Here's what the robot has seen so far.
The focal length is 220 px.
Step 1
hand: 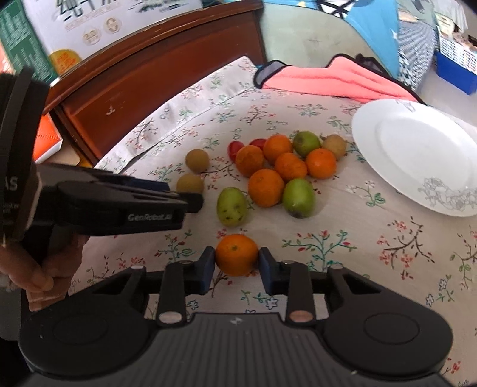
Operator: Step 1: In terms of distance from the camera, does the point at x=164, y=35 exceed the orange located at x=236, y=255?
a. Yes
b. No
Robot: a
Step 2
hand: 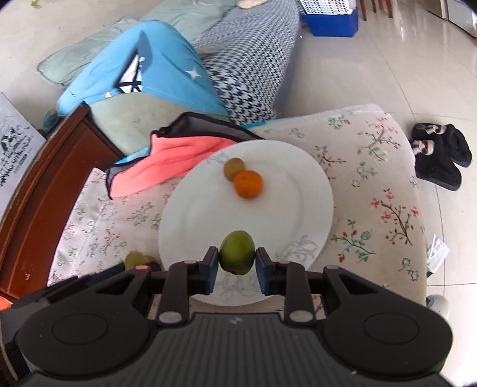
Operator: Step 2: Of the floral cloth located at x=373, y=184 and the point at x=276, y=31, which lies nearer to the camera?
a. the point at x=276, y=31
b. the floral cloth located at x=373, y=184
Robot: b
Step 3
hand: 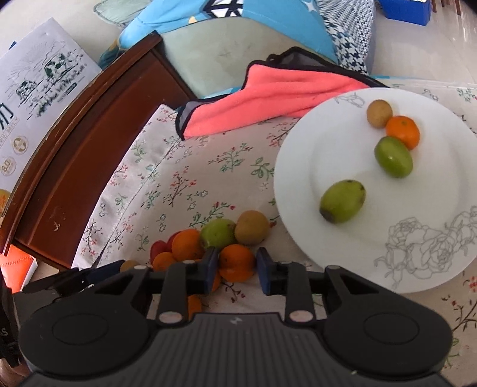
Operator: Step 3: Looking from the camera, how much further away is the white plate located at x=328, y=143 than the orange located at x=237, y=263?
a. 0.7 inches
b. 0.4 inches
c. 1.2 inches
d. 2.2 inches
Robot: d
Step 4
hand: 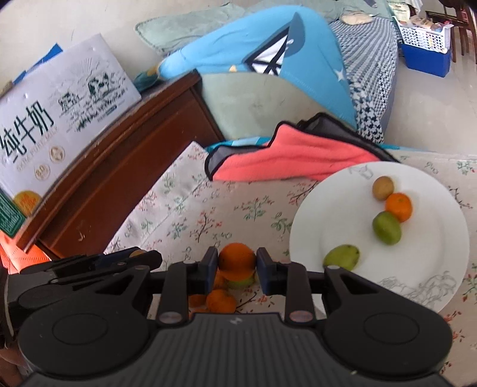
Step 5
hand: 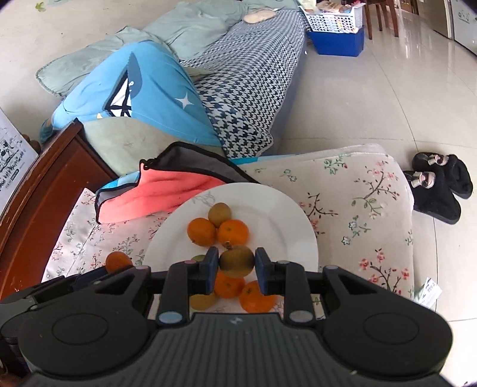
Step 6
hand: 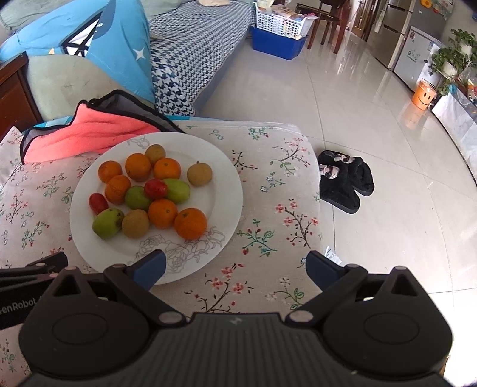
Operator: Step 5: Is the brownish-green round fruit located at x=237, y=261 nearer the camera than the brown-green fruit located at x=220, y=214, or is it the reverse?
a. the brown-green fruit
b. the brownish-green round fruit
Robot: b
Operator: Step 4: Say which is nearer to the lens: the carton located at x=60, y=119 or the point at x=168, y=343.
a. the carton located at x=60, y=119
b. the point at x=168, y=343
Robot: b
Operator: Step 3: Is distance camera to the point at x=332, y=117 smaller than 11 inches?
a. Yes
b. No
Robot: a
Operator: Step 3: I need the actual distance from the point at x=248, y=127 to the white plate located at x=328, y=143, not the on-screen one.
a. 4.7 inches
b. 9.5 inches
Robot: a
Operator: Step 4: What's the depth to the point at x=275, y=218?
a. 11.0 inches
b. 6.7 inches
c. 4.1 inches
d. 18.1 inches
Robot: a
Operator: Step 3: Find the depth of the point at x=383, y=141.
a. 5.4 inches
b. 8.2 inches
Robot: a
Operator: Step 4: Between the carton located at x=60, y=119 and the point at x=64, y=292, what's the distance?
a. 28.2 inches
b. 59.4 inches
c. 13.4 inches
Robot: c
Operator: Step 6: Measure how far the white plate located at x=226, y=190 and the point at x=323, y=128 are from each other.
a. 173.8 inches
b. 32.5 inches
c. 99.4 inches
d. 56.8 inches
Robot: b
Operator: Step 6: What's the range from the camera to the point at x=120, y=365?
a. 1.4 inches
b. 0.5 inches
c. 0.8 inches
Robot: a
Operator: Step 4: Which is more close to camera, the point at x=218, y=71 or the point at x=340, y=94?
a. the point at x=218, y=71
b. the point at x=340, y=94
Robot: b
